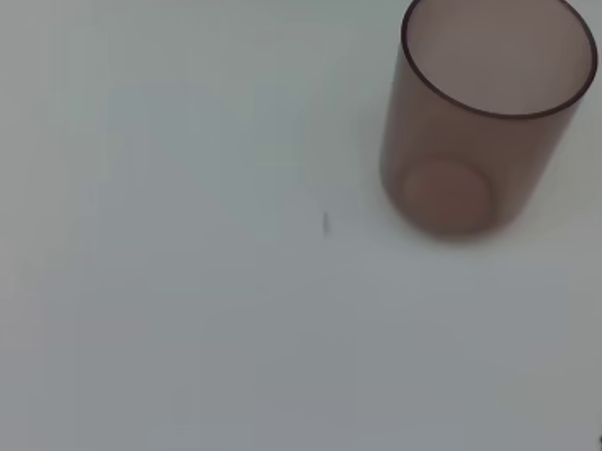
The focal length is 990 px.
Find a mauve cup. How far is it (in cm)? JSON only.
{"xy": [499, 58], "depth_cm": 38.9}
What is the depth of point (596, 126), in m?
0.45
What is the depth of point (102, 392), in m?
0.36
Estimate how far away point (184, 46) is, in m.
0.47
